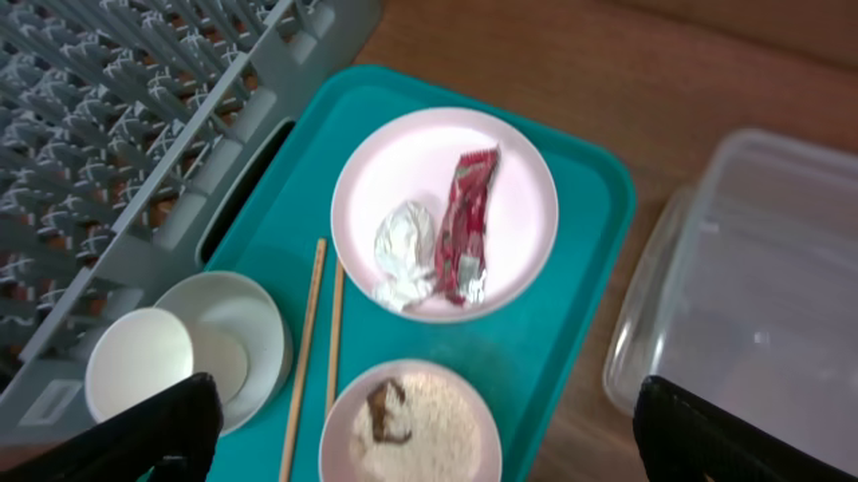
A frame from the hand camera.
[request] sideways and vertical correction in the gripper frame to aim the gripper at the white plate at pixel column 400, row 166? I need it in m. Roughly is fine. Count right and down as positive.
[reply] -0.02, 0.03
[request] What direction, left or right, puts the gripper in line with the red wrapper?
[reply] right
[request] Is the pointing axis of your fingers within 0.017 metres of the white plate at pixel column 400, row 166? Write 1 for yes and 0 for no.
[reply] 0
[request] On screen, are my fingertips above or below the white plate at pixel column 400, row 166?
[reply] below
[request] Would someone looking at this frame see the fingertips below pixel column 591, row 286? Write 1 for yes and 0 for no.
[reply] 1
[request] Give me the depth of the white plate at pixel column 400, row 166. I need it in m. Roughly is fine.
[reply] 0.38
